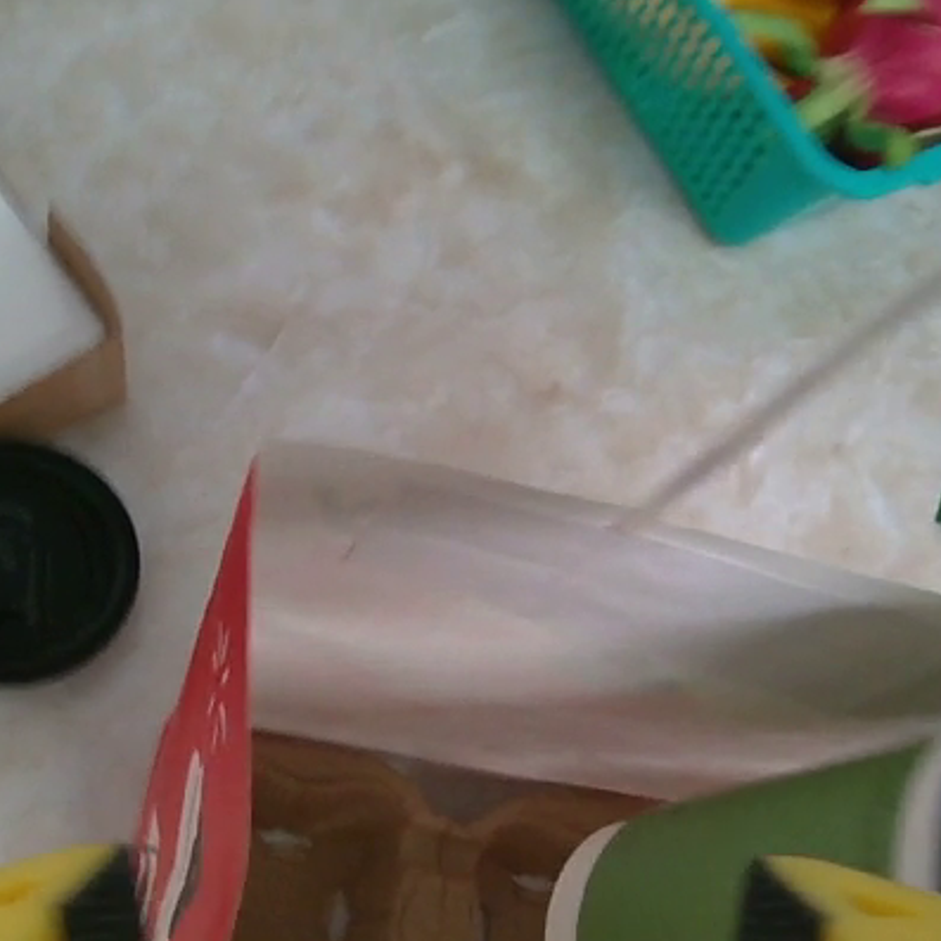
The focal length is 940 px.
Is it true that the black lid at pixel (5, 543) is anywhere but the left half of the image?
No.
A puck slides from the black lid horizontally toward the right border of the image. Will it go over the image's central vertical line?
Yes.
